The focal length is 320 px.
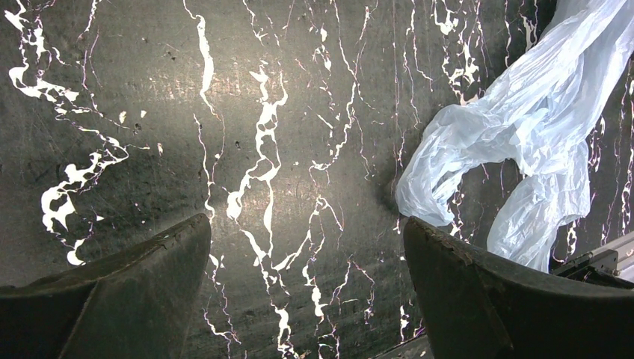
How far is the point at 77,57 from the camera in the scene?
0.184 meters

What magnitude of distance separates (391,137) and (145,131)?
7.83 inches

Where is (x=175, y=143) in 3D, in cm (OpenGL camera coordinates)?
(-9.0, 2.6, -21.5)

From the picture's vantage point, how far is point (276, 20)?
0.759ft

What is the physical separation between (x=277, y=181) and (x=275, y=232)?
0.041m

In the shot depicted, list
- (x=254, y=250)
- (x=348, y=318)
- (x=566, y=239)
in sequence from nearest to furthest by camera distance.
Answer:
(x=254, y=250)
(x=348, y=318)
(x=566, y=239)

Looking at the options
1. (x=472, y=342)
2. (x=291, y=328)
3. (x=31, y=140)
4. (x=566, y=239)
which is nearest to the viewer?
(x=472, y=342)

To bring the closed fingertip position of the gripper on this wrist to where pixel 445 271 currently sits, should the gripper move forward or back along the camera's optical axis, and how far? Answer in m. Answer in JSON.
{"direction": "back", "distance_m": 0.046}

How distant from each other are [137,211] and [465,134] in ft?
0.890

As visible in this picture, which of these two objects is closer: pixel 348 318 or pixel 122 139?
pixel 122 139

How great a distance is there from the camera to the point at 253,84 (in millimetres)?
231

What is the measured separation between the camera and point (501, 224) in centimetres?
36.3

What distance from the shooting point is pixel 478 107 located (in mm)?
297

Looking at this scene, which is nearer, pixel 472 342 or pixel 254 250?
pixel 472 342

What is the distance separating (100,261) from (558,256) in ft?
1.840

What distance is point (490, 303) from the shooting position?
0.078 metres

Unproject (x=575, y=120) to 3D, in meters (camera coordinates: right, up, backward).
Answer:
(0.276, 0.065, -0.333)

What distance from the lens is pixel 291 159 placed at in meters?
0.253

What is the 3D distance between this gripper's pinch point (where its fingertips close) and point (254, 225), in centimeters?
10.7

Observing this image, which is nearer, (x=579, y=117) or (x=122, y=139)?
(x=122, y=139)

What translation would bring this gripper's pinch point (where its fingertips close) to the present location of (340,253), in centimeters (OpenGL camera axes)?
(2.8, -4.5, -13.8)

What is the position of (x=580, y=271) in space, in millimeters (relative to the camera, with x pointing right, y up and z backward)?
(406, -134, -480)

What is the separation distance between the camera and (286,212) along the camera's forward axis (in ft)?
0.847

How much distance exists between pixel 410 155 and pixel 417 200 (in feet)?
0.149

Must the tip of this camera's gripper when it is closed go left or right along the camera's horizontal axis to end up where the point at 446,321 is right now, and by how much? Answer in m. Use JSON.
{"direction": "right", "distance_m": 0.045}

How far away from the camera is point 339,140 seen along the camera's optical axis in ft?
0.883

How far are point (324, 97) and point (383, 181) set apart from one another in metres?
0.095
